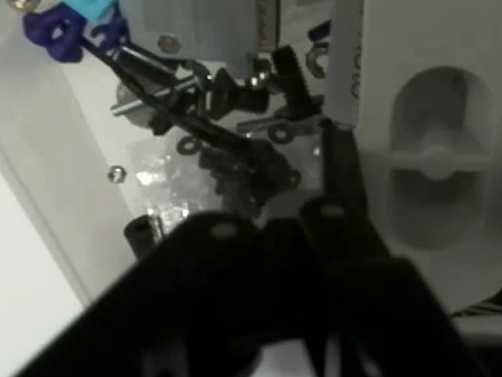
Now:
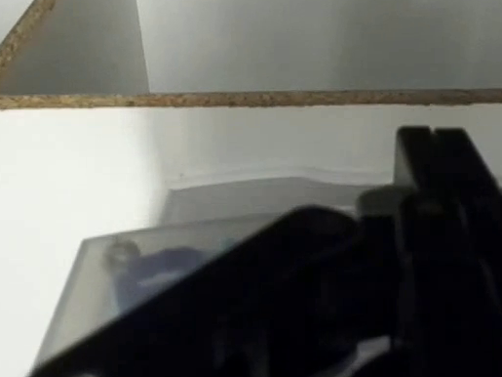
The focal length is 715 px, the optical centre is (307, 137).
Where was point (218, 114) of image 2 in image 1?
hidden
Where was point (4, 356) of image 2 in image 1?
hidden
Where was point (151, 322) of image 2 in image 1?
on the gripper
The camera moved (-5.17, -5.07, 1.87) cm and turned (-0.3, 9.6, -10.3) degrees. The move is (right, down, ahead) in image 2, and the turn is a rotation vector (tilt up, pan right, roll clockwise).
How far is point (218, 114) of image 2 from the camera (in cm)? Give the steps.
In image 1: hidden, so can't triangulate
Estimated depth ≈ 29.7 cm
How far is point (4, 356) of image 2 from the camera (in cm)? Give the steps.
In image 1: hidden, so can't triangulate
Estimated depth ≈ 37.2 cm
